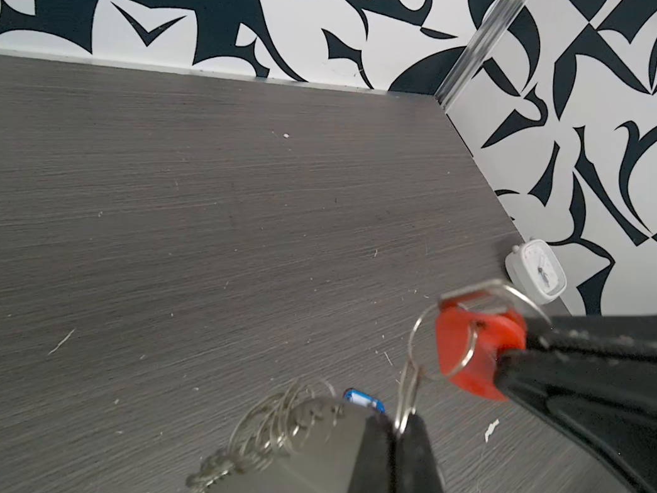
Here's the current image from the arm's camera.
Tell me by how much the spot at pixel (341,73) is farther from the camera than the spot at pixel (297,27). Use a full sentence.
Answer: The difference in camera distance, the spot at pixel (341,73) minus the spot at pixel (297,27), is 11.1 cm.
How far back from the lens is the spot at pixel (556,141)? Use a full sentence.
Answer: The spot at pixel (556,141) appears at a camera distance of 72.0 cm.
Compute the depth of the spot at pixel (634,470) in camera coordinates. Use a full sentence.
Answer: The distance between the camera and the spot at pixel (634,470) comes out to 10.4 cm.
Can you tell me whether the spot at pixel (71,109) or the spot at pixel (369,175) is closer to the camera? Use a full sentence.
Answer: In the depth comparison of the spot at pixel (71,109) and the spot at pixel (369,175), the closer one is the spot at pixel (71,109).
